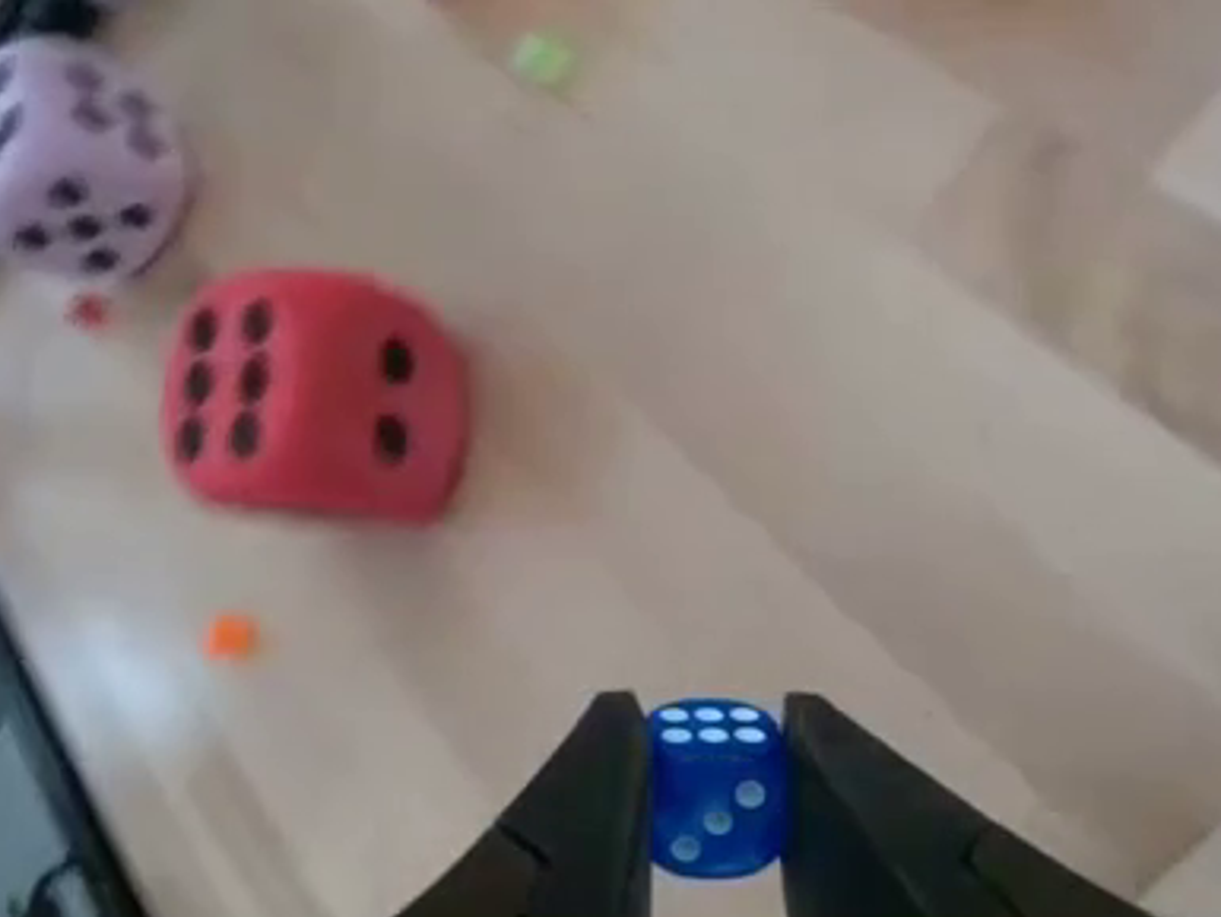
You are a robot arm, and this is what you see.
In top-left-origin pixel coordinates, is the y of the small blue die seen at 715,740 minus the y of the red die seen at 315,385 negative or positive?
positive
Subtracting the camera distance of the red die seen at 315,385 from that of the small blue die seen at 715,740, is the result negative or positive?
negative
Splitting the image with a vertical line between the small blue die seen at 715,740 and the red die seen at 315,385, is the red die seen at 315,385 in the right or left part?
left
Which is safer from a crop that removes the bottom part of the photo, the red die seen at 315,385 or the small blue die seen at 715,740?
the red die
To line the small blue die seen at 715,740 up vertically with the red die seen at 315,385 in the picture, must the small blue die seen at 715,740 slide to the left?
yes
